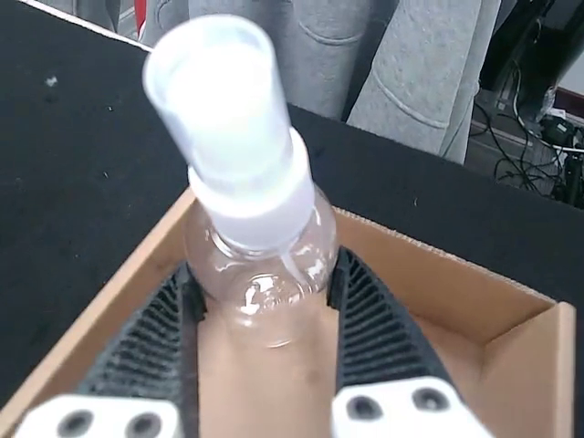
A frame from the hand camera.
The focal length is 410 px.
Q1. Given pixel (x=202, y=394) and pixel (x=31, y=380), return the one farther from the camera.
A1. pixel (x=202, y=394)

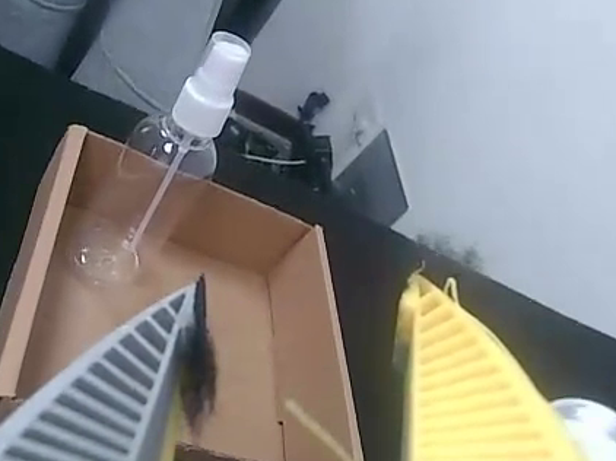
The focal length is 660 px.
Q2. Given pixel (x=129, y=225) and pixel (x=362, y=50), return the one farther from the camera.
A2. pixel (x=362, y=50)

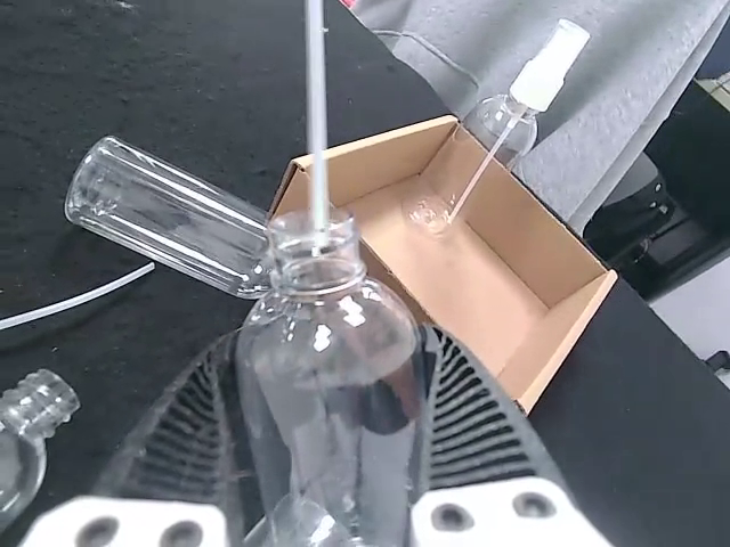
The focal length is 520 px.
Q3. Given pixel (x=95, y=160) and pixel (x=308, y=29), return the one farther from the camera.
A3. pixel (x=308, y=29)

